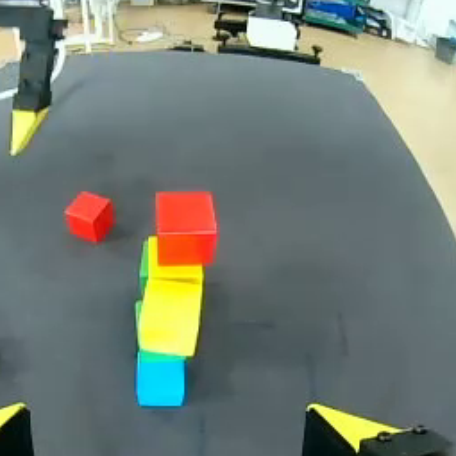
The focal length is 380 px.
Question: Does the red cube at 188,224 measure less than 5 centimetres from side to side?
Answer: yes

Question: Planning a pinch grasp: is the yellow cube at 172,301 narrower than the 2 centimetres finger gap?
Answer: no

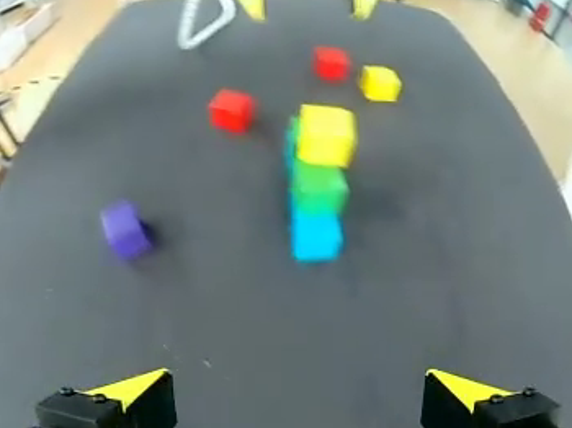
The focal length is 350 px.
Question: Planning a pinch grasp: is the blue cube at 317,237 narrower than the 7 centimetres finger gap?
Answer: yes

